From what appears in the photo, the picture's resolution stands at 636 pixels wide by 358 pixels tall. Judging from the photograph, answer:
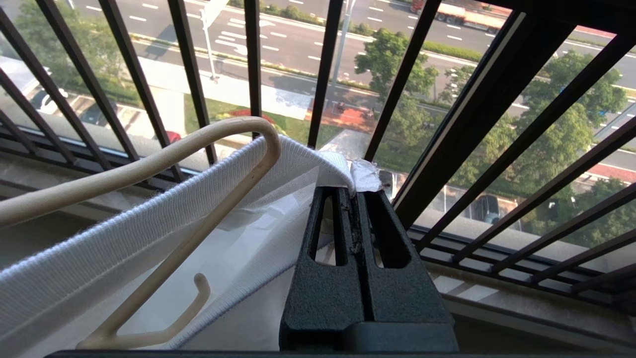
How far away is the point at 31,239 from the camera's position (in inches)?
40.67

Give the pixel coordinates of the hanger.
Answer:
(148, 163)

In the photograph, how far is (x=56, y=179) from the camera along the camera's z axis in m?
0.904
